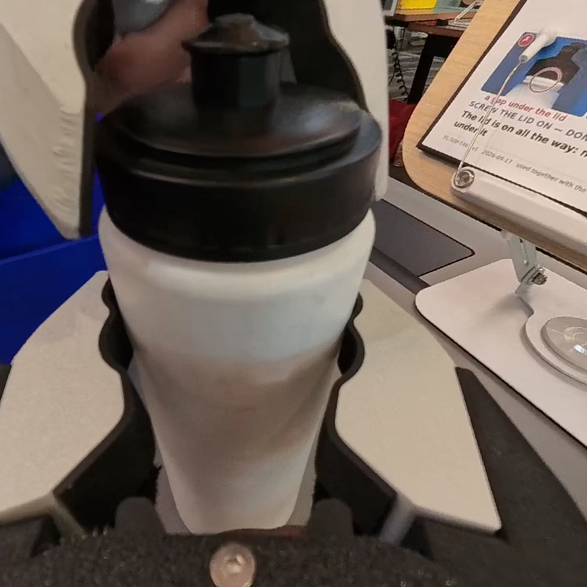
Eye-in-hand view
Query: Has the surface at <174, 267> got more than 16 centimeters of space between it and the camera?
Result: No
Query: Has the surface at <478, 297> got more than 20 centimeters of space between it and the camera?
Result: Yes
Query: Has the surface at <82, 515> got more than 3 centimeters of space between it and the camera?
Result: Yes
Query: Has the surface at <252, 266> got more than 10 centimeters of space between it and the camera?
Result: No
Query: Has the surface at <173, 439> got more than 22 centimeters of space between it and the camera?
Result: No
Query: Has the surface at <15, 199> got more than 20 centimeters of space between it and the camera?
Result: Yes
